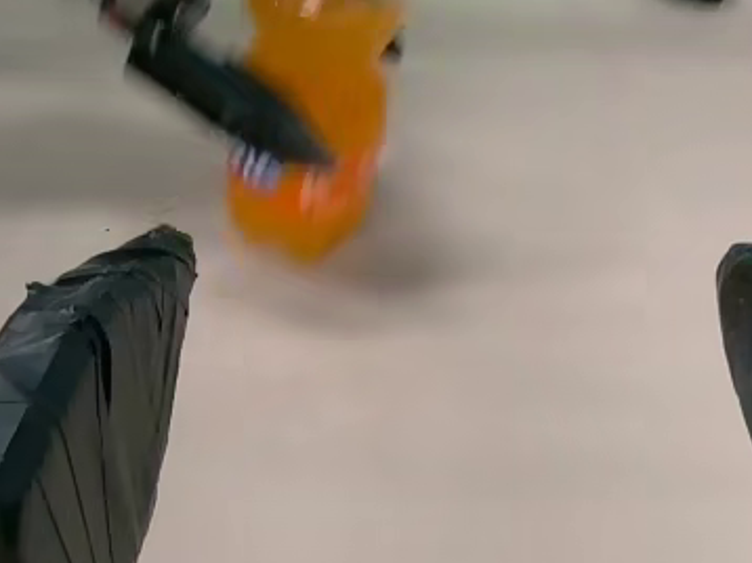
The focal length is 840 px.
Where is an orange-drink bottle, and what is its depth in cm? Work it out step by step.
Pixel: (324, 3)
Opposite edges: (246, 56), (384, 68)
Size in pixels = √((384 - 246)² + (68 - 56)²) = 139 px
Real size ≈ 5.0 cm
Depth = focal length × real size / size in pixels = 840 × 5.0 / 139 = 30.2 cm
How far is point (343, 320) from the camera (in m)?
0.315
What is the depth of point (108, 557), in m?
0.074
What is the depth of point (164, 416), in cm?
9.5
